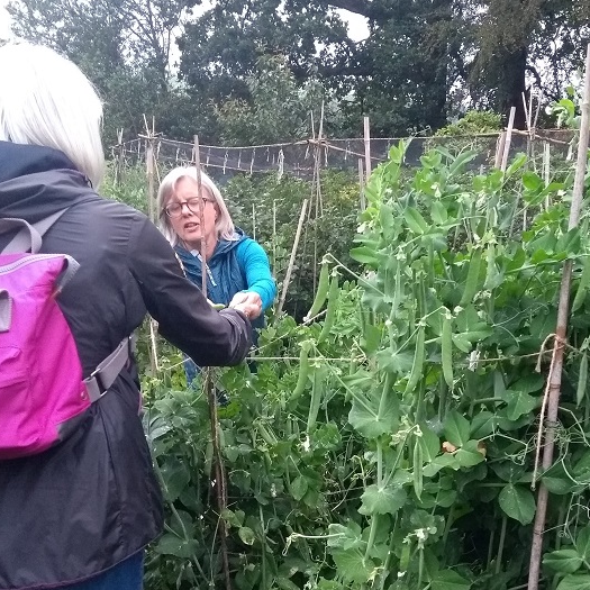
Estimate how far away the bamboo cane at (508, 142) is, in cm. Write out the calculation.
Edges: (512, 106), (502, 171)
Physical size ≈ 18.3 cm
Size in the image = √((512 − 502)² + (171 − 106)²) = 66 px
Focal length ≈ 750 px
Distance = focal length × physical size / size in the image = 750 × 18.3 / 66 = 208.0 cm
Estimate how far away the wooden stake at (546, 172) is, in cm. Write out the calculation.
Edges: (546, 142), (546, 210)
Physical size ≈ 17.9 cm
Size in the image = 210 − 142 = 68 px
Distance = focal length × physical size / size in the image = 750 × 17.9 / 68 = 197.4 cm
